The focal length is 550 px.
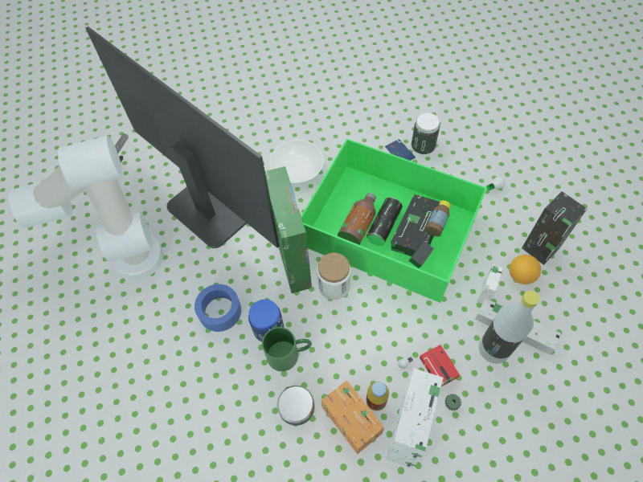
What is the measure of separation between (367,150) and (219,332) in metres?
0.628

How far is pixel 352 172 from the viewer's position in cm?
161.8

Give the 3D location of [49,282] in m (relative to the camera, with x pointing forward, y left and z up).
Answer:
(1.470, 0.722, -0.110)

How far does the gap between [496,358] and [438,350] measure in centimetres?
13.3

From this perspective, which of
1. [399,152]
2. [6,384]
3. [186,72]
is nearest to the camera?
[6,384]

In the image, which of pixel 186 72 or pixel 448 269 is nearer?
pixel 448 269

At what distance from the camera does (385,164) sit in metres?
1.539

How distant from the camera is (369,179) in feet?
5.259

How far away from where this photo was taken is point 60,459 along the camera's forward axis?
4.087 ft

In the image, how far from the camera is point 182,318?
1407 millimetres

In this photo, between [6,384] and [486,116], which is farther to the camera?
[486,116]

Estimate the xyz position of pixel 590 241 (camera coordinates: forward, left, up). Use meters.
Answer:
(1.483, -0.720, -0.001)

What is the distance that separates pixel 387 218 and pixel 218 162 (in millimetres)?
484

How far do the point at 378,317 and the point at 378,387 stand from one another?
22.7 cm

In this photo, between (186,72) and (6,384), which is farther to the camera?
(186,72)

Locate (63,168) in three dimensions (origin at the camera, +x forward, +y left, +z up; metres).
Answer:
(1.215, 0.565, 0.160)

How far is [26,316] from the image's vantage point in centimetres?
142.3

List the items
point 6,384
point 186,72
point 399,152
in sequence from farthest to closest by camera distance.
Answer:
point 186,72 > point 399,152 > point 6,384

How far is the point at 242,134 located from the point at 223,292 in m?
0.552

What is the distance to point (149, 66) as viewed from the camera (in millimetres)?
1869

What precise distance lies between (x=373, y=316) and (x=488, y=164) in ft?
1.942

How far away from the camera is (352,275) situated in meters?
1.454

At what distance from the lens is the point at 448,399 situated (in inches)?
49.92
